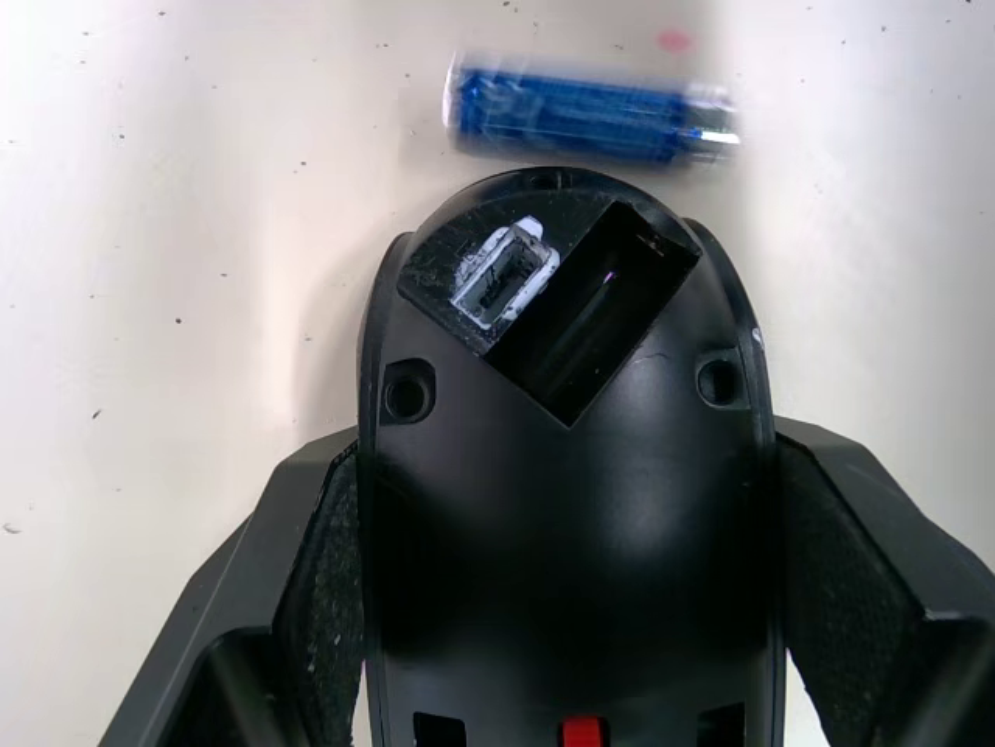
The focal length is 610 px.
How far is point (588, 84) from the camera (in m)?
0.106
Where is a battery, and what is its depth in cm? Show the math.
Location: (499, 108)
Edge pixels: (443, 98), (734, 133)
Span in the image = sqrt((734 - 443)**2 + (133 - 98)**2) = 293 px
Real span ~ 5.2 cm
Depth = focal length * real span / span in the image = 610 * 5.2 / 293 = 10.8 cm
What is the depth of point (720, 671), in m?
0.078
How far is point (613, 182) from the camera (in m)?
0.087
